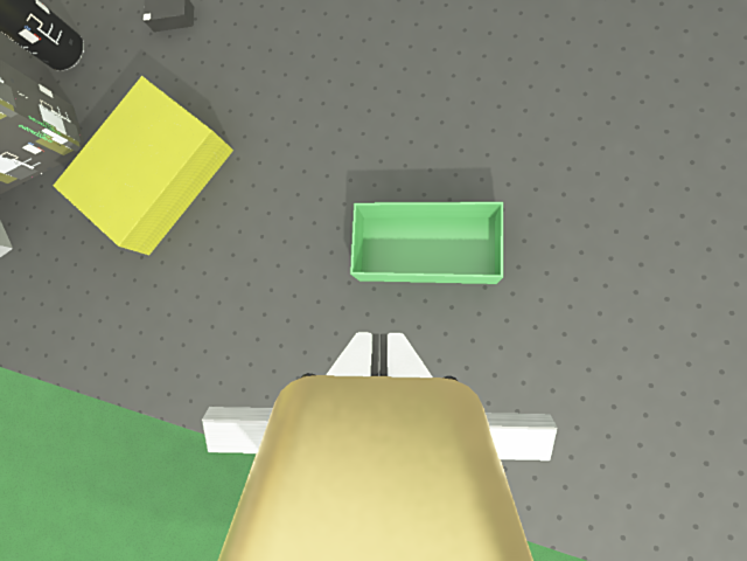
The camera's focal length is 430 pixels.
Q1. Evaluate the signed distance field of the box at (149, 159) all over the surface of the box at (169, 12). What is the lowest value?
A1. 0.09 m.

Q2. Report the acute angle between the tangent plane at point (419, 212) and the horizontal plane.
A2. 89 deg.

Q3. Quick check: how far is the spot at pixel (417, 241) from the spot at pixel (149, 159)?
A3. 0.28 m.

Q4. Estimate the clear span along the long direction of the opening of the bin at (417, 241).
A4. 0.13 m.

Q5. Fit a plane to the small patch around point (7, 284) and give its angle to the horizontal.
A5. 0 deg.

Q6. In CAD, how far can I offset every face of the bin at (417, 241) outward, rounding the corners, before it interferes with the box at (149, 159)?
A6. 0.17 m.

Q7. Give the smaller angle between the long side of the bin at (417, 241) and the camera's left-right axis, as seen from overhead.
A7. 3 deg.

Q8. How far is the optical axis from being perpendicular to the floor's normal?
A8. 78 deg.

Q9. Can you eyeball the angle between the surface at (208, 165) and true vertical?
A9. 0 deg.

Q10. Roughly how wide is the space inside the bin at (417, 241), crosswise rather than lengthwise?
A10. 0.06 m.

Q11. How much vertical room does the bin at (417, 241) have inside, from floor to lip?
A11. 0.04 m.

